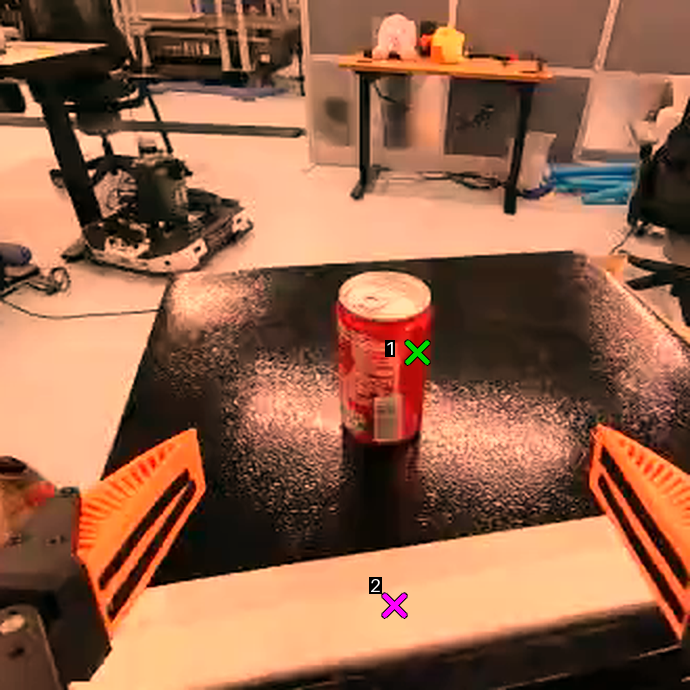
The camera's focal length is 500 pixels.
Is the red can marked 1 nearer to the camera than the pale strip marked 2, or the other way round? pale strip
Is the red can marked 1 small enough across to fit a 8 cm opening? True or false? true
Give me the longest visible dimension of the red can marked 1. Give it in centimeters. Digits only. 11.3
